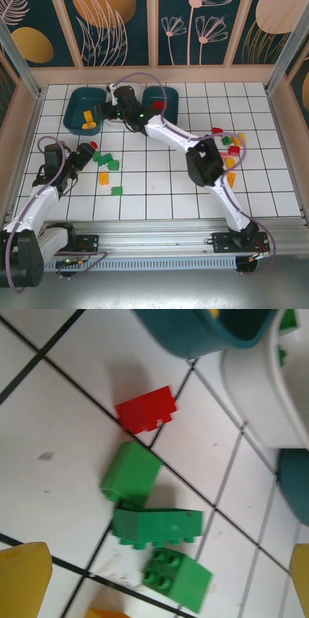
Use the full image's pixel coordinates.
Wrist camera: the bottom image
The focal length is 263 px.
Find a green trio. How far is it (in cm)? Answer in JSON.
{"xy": [156, 526], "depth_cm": 17.3}
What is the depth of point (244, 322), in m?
0.240
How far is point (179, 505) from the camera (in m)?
0.231
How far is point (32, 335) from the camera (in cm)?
15.6
